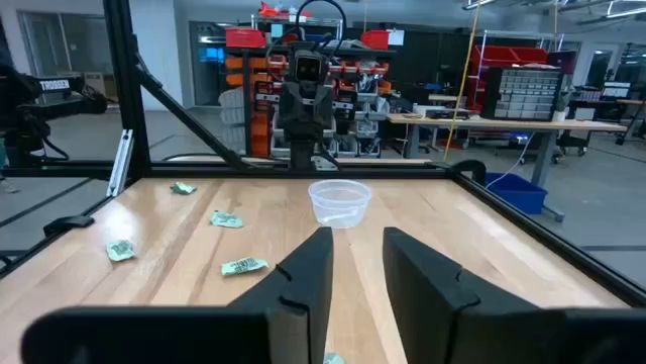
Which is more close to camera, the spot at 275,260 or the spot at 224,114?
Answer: the spot at 275,260
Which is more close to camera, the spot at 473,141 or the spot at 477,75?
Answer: the spot at 477,75
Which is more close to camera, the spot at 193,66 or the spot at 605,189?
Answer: the spot at 605,189
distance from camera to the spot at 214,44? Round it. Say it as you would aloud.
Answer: four hundred eighty-nine centimetres
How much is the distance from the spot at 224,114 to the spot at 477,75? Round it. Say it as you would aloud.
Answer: two hundred sixty-five centimetres
